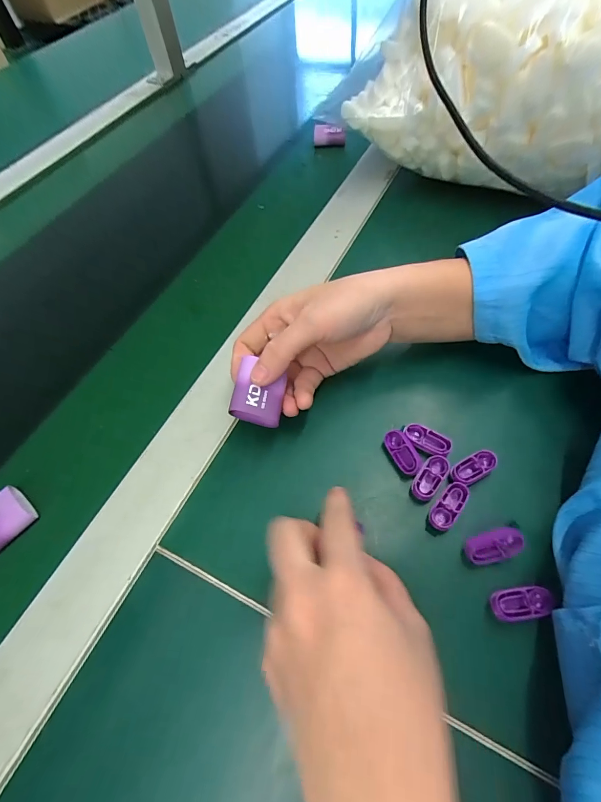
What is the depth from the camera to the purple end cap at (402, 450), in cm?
26.4
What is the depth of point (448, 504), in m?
0.240
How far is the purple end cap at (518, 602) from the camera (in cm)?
21.6
